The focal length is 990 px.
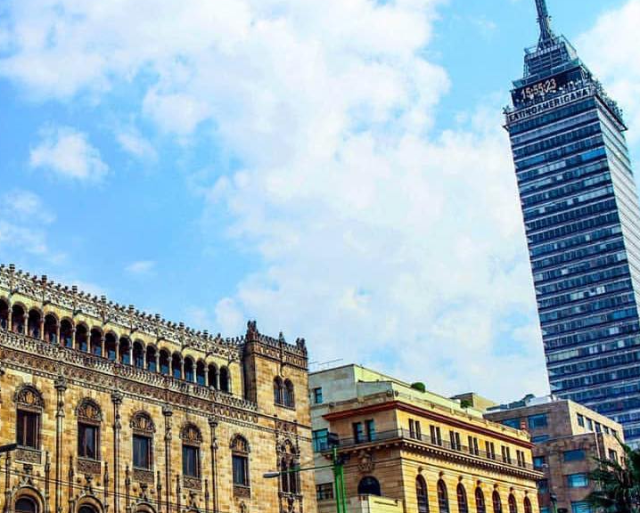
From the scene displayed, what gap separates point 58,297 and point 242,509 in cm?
1782

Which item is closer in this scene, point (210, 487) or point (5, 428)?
point (5, 428)

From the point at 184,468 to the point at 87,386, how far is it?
8.65 meters

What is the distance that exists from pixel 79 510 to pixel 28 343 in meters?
9.12

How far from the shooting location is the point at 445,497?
3140 inches

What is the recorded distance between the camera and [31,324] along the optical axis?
53.0m

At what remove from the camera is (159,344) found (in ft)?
198

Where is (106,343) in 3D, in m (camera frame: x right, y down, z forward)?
(-12.50, 5.09, 57.35)

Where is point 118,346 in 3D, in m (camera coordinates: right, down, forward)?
(-11.88, 5.30, 57.94)

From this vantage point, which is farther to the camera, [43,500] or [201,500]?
[201,500]

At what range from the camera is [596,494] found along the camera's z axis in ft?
136

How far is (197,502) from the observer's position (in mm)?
58178

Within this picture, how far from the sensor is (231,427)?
62329mm

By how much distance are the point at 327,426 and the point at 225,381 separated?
56.6ft

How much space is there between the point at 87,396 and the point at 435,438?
35.4 metres

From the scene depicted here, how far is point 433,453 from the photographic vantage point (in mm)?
78847

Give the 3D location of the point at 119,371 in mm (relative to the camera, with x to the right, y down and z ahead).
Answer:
(-11471, 6618, 56194)

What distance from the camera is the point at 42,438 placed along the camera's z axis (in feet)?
164

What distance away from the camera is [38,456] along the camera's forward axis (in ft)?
162

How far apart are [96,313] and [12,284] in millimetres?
6273

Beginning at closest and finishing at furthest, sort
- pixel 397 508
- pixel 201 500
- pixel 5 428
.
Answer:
pixel 5 428 < pixel 201 500 < pixel 397 508

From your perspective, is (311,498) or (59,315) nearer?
(59,315)

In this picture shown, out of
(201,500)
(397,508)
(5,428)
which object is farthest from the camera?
(397,508)
